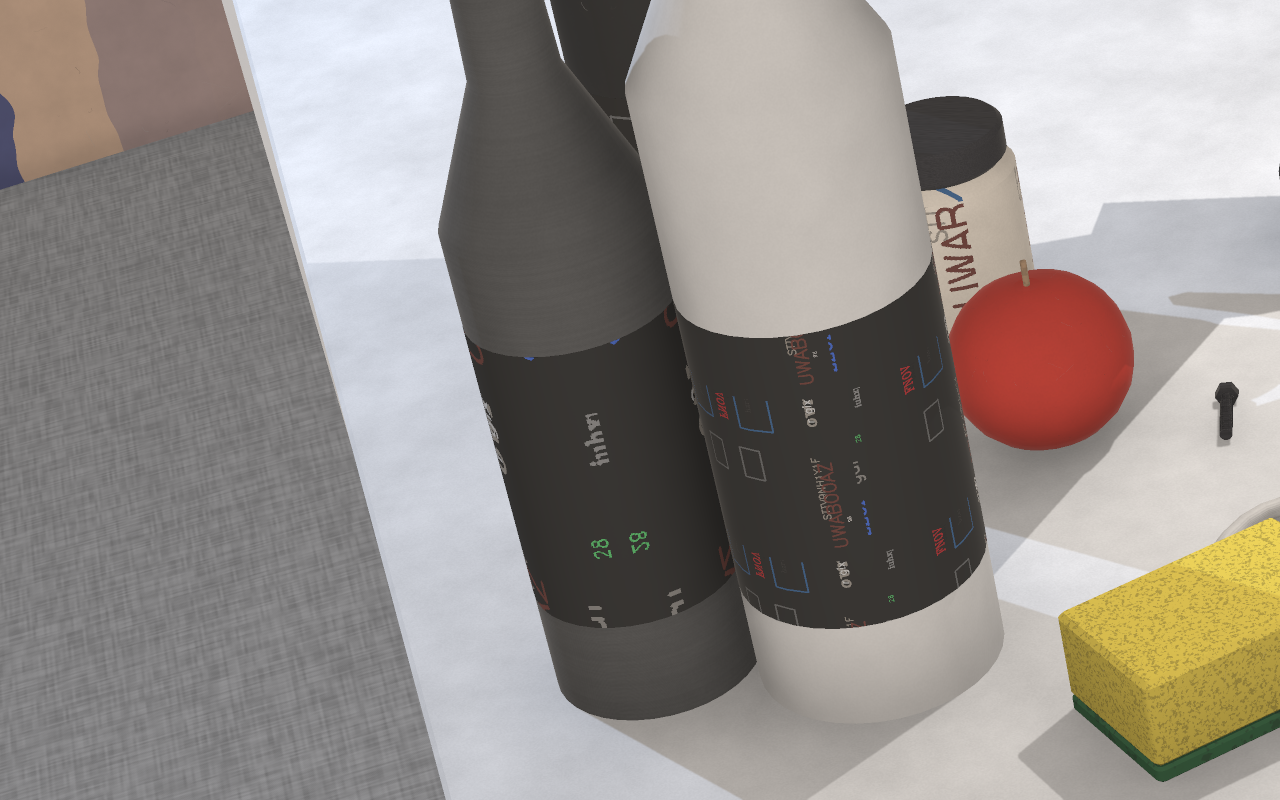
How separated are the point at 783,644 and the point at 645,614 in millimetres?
49

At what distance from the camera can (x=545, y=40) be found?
1.129 meters

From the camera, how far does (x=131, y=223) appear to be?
3898mm

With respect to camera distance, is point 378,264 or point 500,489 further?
point 378,264

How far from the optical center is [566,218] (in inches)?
44.62

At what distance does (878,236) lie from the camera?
3.654ft

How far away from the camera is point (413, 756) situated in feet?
9.432

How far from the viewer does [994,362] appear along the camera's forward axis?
4.234 feet

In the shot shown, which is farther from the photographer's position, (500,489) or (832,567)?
(500,489)

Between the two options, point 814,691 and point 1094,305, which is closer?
point 814,691

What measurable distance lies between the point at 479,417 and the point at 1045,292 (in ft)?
0.867

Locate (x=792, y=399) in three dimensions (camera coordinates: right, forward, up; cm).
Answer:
(5.0, 113.3, 0.0)

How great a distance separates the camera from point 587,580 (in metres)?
1.199

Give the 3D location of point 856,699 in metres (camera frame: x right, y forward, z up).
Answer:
(0.074, 1.192, -0.103)

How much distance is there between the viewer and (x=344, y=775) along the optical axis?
2.872 meters

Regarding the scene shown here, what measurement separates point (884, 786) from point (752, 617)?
8.1cm

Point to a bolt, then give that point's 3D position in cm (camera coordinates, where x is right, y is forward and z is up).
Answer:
[1226, 402], at (22.2, 131.6, -0.1)

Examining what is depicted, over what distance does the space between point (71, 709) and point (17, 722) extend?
0.049m
